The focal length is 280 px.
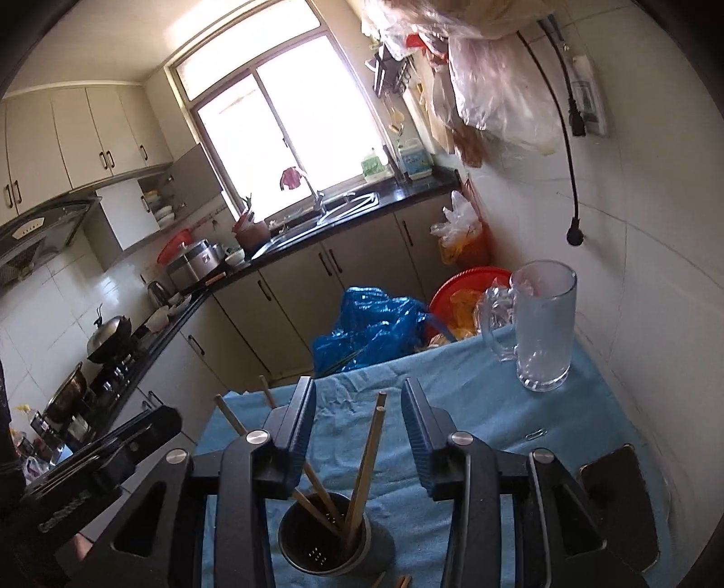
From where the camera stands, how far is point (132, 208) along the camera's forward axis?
1201 millimetres

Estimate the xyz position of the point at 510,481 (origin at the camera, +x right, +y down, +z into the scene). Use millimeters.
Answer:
(45, 50, 61)

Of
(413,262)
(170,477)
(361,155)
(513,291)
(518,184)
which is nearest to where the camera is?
(170,477)

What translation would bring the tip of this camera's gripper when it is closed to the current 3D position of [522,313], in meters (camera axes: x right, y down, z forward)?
(0.183, -0.036, 0.141)

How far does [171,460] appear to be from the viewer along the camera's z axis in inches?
2.46

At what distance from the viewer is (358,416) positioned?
40.6 centimetres

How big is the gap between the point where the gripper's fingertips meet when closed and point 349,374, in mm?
371

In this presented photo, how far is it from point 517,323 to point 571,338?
0.251 feet

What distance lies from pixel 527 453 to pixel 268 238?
1794mm

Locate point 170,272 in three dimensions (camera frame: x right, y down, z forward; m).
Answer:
(-1.121, -0.241, 1.395)

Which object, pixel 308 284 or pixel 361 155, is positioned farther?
pixel 361 155

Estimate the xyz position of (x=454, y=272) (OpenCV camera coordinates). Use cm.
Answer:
(50.0, -20.8, 134.7)

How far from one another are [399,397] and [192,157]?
6.852 feet

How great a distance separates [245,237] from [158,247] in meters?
0.80

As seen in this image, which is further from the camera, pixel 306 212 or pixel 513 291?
pixel 306 212

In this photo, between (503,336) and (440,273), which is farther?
(440,273)

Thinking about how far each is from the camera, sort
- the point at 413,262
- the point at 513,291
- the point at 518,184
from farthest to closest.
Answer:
the point at 413,262 > the point at 518,184 > the point at 513,291

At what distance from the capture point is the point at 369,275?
4.540ft

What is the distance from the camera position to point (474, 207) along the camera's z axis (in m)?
1.03

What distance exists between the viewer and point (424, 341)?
2.351ft

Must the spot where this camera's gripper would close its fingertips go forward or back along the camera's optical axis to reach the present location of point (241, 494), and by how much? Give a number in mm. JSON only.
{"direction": "back", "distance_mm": 74}

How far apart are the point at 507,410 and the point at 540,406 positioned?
1.79 inches

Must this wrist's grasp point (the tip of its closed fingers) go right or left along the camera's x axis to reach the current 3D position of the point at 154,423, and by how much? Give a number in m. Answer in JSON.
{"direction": "left", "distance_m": 0.114}

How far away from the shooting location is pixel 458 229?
97.8 centimetres

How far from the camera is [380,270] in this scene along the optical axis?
136.4 cm

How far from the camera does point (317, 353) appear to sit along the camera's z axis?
0.80 m

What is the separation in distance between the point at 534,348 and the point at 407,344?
0.39m
